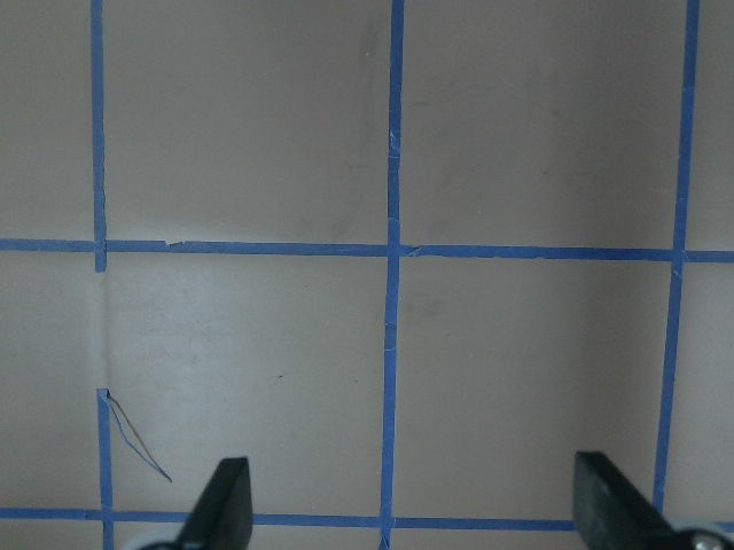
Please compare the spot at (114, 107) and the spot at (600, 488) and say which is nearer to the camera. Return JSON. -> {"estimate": "spot at (600, 488)"}
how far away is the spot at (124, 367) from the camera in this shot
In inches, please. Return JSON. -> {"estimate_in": 18.1}
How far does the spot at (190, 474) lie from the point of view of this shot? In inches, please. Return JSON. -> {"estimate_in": 18.4}
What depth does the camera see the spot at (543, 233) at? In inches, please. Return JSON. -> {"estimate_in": 17.5}
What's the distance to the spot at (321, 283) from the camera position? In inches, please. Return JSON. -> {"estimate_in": 17.7}
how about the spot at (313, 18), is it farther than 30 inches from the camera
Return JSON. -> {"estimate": false}
